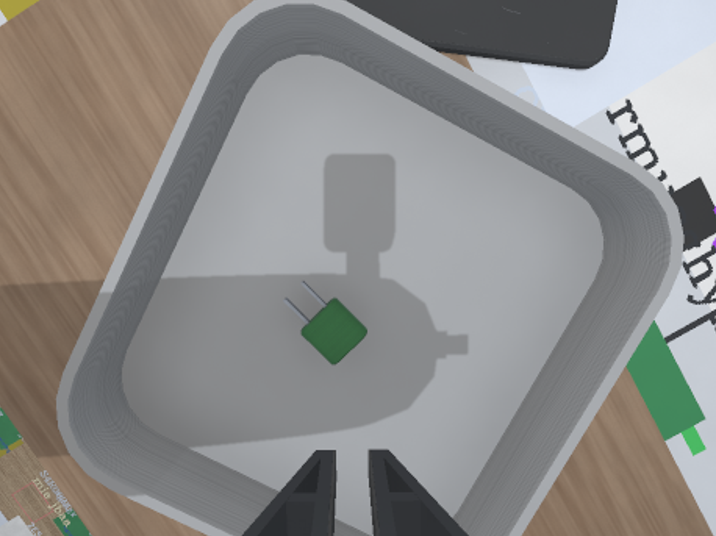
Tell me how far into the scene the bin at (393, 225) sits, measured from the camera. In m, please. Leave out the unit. 0.235
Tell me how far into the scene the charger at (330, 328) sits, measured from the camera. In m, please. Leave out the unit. 0.221
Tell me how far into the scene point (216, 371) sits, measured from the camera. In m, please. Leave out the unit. 0.236
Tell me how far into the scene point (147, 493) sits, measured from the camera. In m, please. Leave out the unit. 0.191
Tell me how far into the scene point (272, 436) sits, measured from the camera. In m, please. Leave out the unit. 0.239
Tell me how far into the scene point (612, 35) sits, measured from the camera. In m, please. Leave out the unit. 0.238
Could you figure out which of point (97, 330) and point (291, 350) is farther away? point (291, 350)
